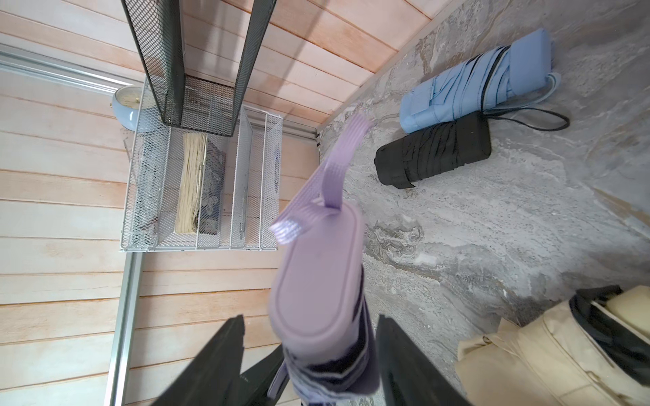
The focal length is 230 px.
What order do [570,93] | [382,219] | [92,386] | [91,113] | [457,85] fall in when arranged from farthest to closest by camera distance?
[91,113] → [92,386] → [382,219] → [457,85] → [570,93]

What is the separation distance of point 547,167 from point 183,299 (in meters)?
0.677

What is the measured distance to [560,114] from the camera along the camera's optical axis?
216 millimetres

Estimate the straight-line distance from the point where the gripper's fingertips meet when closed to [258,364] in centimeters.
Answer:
8.0

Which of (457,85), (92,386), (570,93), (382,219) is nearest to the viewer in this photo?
(570,93)

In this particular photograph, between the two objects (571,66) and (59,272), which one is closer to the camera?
(571,66)

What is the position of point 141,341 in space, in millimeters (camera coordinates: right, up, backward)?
(-377, -292, -503)

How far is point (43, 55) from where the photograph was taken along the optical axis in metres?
0.484

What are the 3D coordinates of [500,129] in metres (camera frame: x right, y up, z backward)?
(0.218, 0.077, -0.262)

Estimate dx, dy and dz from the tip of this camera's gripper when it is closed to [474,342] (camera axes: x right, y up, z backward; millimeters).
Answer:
(163, -83, -132)

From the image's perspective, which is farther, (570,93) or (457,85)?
(457,85)

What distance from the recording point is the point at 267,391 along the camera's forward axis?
155 mm

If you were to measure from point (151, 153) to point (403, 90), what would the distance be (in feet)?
1.669

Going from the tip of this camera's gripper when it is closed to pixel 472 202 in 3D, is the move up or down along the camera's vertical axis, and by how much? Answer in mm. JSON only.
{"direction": "up", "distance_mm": 48}

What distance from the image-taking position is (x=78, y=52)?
477 mm

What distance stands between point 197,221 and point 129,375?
352 mm

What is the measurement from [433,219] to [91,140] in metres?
0.720

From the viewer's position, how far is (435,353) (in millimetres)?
309

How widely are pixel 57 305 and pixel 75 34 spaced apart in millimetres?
506

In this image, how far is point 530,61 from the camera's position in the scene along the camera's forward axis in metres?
0.220

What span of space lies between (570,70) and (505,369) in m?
0.263

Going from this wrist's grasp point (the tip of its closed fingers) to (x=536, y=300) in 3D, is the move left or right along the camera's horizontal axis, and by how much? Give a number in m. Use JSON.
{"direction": "right", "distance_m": 0.220}

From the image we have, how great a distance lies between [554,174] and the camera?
0.219 m

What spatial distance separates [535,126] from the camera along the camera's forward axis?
0.766 ft

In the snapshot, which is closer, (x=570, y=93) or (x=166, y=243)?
(x=570, y=93)

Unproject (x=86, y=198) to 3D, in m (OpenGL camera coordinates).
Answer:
(-0.499, 0.003, -0.501)

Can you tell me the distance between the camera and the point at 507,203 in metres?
0.250
